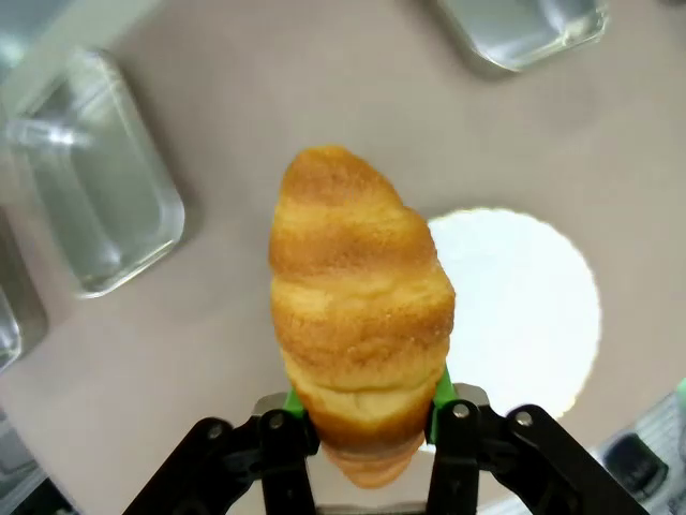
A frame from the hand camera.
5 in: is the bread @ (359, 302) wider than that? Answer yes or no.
no
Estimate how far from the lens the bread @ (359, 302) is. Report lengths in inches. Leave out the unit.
4.0
